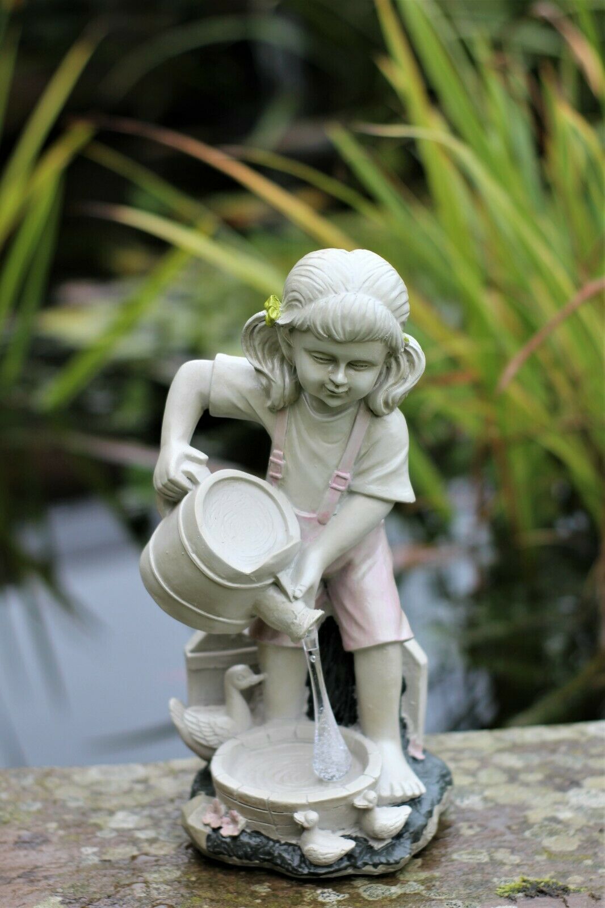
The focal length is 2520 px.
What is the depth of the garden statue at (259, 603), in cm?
134.8
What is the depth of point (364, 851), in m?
1.337
